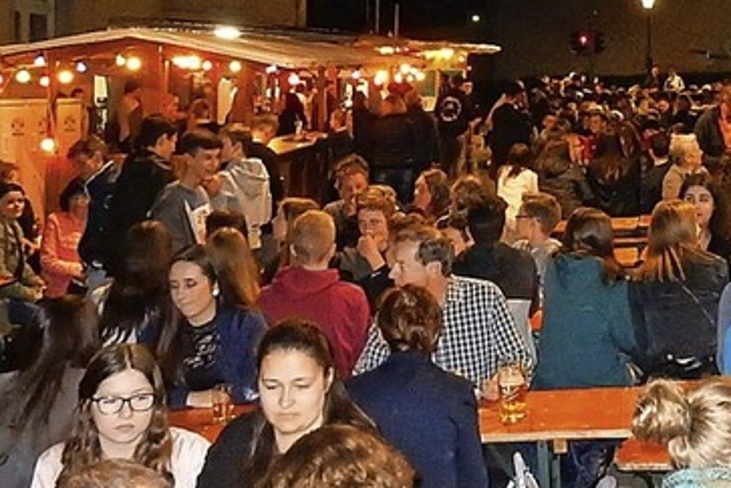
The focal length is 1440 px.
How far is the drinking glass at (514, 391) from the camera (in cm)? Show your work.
Edges: (511, 365), (512, 424)
Actual size ≈ 27.0 cm
Apparent size = √((512 - 511)² + (424 - 365)²) = 59 px
Distance from the camera = focal length · actual size / apparent size = 1440 · 27.0 / 59 = 659.0 cm
